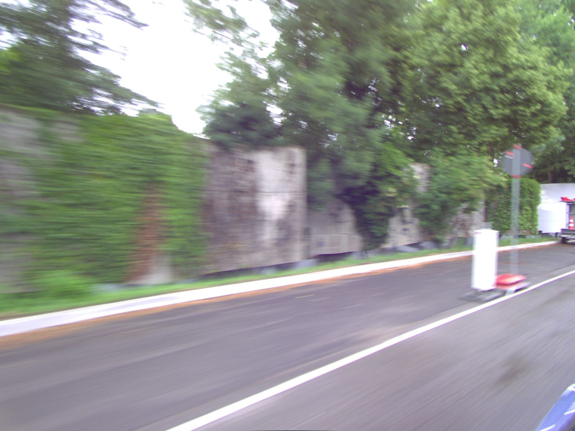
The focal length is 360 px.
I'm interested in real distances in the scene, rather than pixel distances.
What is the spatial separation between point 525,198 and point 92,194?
2545cm

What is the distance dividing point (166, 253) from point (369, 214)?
349 inches

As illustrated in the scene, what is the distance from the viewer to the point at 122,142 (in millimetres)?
8507

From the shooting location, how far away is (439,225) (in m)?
15.2

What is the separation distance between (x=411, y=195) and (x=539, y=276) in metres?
6.88

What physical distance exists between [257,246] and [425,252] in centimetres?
609

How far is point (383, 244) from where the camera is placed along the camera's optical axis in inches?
604

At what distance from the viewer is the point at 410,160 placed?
16.6m

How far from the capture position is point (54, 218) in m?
8.07

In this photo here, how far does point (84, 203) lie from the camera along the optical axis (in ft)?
27.6

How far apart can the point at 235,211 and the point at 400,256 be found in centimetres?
552

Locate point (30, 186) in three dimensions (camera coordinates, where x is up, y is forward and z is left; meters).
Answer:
(0.61, 7.88, 5.60)

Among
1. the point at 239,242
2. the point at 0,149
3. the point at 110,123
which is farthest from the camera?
the point at 239,242

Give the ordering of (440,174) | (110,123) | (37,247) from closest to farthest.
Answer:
(37,247) → (110,123) → (440,174)

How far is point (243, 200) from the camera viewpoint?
462 inches

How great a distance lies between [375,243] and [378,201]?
6.04 feet

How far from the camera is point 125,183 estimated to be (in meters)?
8.51

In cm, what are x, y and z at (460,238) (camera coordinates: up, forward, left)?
(-98, 1586, -775)

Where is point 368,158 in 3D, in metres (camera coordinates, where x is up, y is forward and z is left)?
(2.01, 13.00, -2.98)

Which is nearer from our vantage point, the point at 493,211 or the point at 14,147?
the point at 14,147

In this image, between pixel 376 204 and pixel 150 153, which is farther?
pixel 376 204

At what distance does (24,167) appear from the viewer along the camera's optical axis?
25.6 ft

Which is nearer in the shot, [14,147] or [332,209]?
[14,147]
